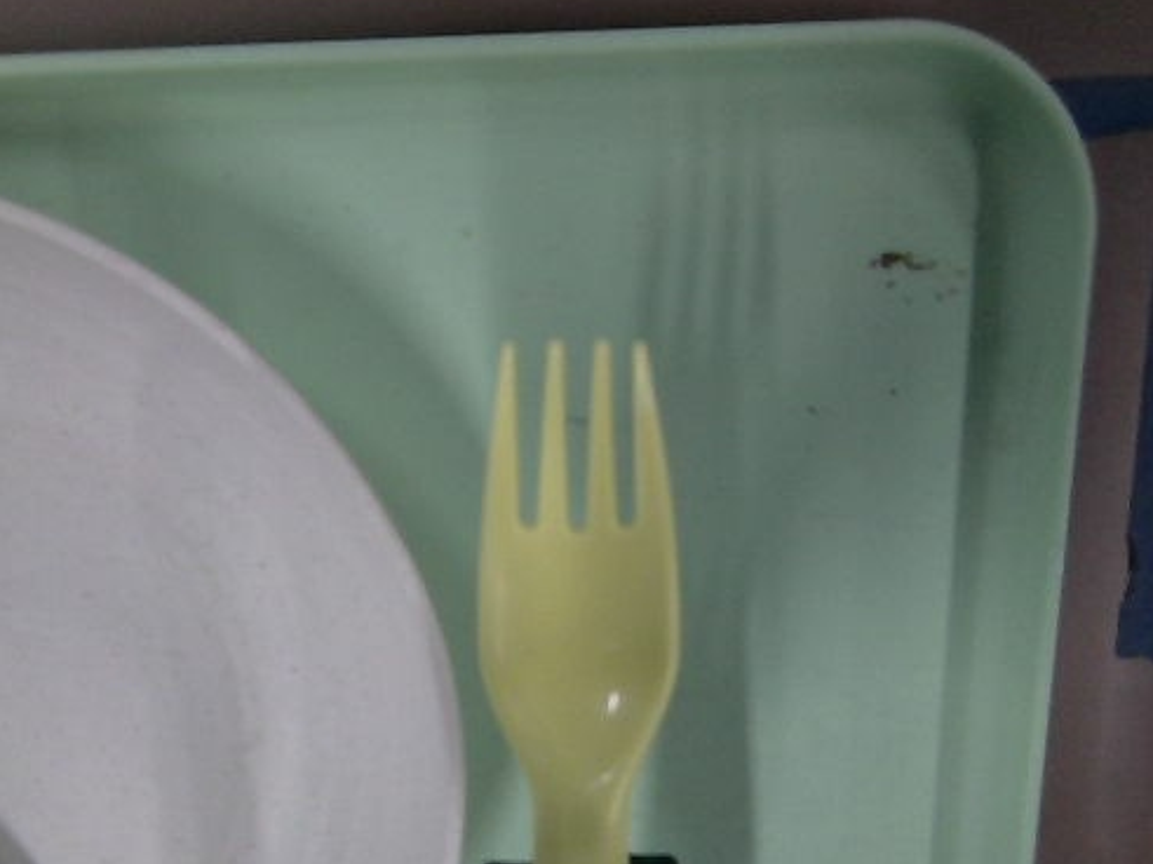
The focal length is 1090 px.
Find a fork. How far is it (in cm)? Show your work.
Location: (578, 602)
Endpoints: (499, 718), (661, 718)
Size in the image = 661 - 499 = 162 px
Real size: about 2.3 cm
Depth = focal length * real size / size in the image = 1090 * 2.3 / 162 = 15.5 cm
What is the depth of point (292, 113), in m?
0.179
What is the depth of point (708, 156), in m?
0.183
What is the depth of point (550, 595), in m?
0.157
